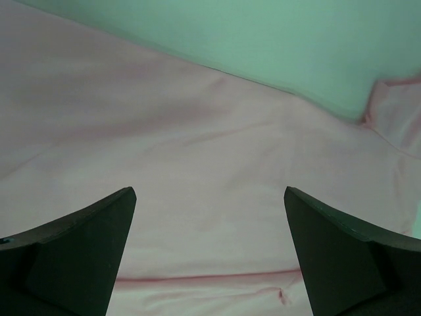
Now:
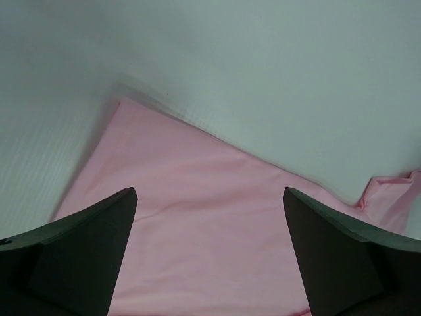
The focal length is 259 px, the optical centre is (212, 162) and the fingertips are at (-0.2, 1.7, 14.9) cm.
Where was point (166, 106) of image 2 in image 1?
out of view
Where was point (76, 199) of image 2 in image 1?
out of view
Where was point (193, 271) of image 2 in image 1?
[139, 222]
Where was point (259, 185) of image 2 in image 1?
[197, 98]
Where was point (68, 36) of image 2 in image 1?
out of view
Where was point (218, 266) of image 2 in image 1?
[174, 213]
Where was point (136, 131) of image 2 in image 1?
out of view
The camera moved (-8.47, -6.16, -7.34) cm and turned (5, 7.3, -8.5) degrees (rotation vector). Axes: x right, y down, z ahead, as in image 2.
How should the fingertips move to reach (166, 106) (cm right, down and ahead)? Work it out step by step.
Match in image 1: out of view, so can't triangulate
Estimated depth: about 20.9 cm
Right of the camera = (x - centre x) * depth / focal length = (166 - 212) * 20.9 / 259 = -3.7 cm
Down from the camera = (y - centre y) * depth / focal length = (106 - 162) * 20.9 / 259 = -4.5 cm
Offset = (right, down, depth) - fingertips = (-3.7, -4.5, 20.9) - (-0.2, 1.7, 14.9) = (-3.5, -6.2, 6.0) cm
Between the fingers? no
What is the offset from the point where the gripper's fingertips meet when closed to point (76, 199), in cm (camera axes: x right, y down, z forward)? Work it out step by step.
Match in image 1: out of view, so can't triangulate
Estimated depth: about 21.0 cm
Right of the camera = (x - centre x) * depth / focal length = (76 - 212) * 21.0 / 259 = -11.0 cm
Down from the camera = (y - centre y) * depth / focal length = (199 - 162) * 21.0 / 259 = 3.0 cm
Offset = (right, down, depth) - fingertips = (-11.0, 3.0, 21.0) - (-0.2, 1.7, 14.9) = (-10.8, 1.3, 6.1) cm
Between the fingers? no
